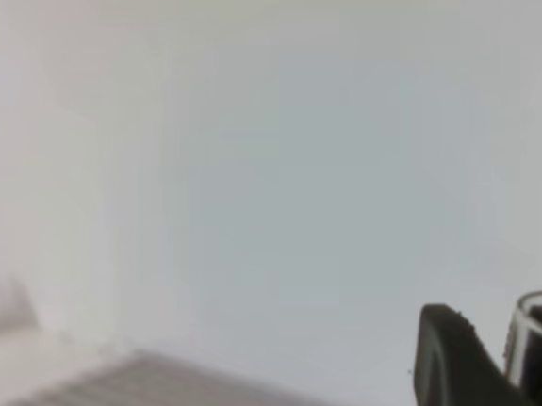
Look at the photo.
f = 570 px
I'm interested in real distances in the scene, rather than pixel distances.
Q1. Based on this photo, what's the distance between point 320,96 and point 501,250? Round it.
A1. 21 centimeters

Q2. Tell me the distance from the viewpoint to point 161,275. Round it.
A2. 71 centimeters

Q3. distance camera point 320,96
Round it.
A3. 53 centimeters

Q4. Point 501,250 vs point 292,196, which is nearer the lens?
A4. point 501,250

Q5. Looking at this photo, what's the depth of point 524,184? Round it.
A5. 46 centimeters

